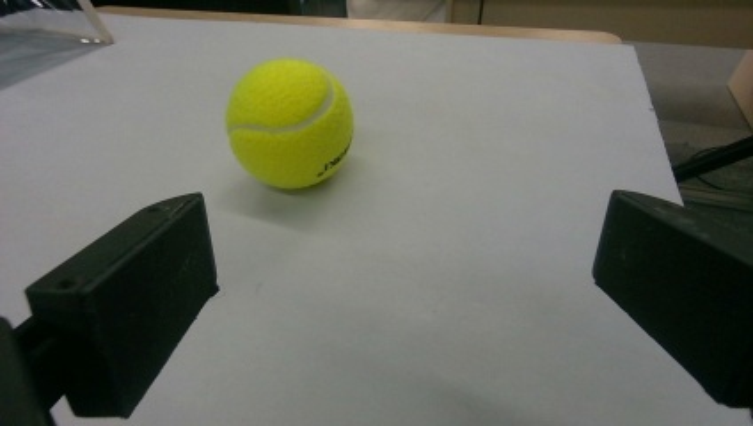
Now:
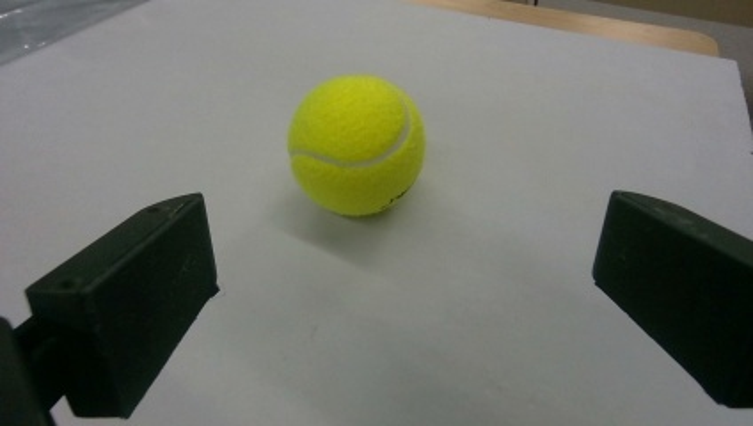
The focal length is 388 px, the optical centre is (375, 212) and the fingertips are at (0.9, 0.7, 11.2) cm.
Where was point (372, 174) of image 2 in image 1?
[301, 138]
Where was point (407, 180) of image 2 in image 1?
[337, 145]
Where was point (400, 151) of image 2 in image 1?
[325, 116]
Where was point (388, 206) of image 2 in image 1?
[324, 175]
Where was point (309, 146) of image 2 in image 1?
[242, 118]
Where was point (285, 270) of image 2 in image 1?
[231, 241]
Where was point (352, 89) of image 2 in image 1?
[278, 66]
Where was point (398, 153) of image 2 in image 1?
[324, 117]
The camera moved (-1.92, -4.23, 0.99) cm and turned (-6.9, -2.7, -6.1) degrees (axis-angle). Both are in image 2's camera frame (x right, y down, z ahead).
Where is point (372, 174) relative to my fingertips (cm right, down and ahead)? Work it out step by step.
In image 1: (301, 138)
Lens distortion: small
With the camera's turn undone = (301, 138) rotated by (6.9, 2.7, 6.1) degrees = (329, 82)
Parallax in y = 82 - 174 = -92 px
Pixels from centre = 82 - 212 = -130 px
Depth = (focal length * move down - pixels from centre * move ahead) / parallax = (388 * (-4.23) - (-130) * 0.99) / (-92) = (-1641.24 - (-128.7)) / (-92) = -1512.54 / (-92) = 16.4 cm
Right of the camera = (x - centre x) * depth / focal length = (372 - 375) * 16.4 / 388 = -0.1 cm
Down from the camera = (y - centre y) * depth / focal length = (174 - 212) * 16.4 / 388 = -1.6 cm
Offset = (right, down, depth) - fingertips = (-0.1, -1.6, 16.4) - (0.9, 0.7, 11.2) = (-1.0, -2.3, 5.2) cm
Between the fingers? no
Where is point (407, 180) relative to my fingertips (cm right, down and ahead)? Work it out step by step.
In image 1: (337, 145)
Lens distortion: small
With the camera's turn undone = (337, 145) rotated by (6.9, 2.7, 6.1) degrees = (365, 93)
Parallax in y = 93 - 180 = -87 px
Pixels from centre = 93 - 212 = -119 px
Depth = (focal length * move down - pixels from centre * move ahead) / parallax = (388 * (-4.23) - (-119) * 0.99) / (-87) = (-1641.24 - (-117.81)) / (-87) = -1523.43 / (-87) = 17.5 cm
Right of the camera = (x - centre x) * depth / focal length = (407 - 375) * 17.5 / 388 = 1.4 cm
Down from the camera = (y - centre y) * depth / focal length = (180 - 212) * 17.5 / 388 = -1.4 cm
Offset = (right, down, depth) - fingertips = (1.4, -1.4, 17.5) - (0.9, 0.7, 11.2) = (0.5, -2.1, 6.3) cm
Between the fingers? no
